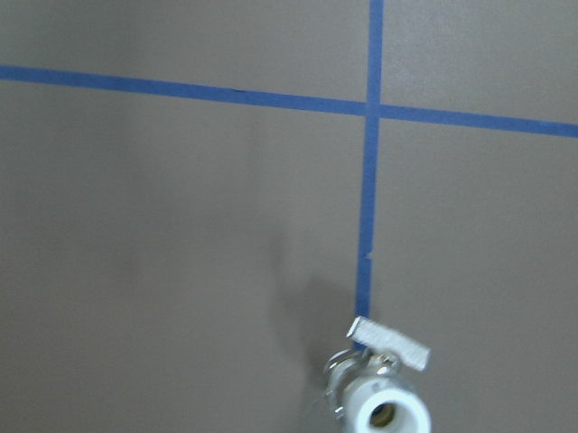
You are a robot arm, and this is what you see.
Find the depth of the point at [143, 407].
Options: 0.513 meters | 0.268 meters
0.268 meters
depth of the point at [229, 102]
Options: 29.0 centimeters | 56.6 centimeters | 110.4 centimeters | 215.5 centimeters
29.0 centimeters
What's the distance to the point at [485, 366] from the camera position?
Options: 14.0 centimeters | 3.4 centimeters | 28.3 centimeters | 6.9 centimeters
28.3 centimeters
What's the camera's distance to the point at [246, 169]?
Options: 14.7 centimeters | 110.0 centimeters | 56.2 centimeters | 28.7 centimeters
28.7 centimeters
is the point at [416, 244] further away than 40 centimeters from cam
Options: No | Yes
No
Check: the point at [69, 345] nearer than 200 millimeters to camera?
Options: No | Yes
No
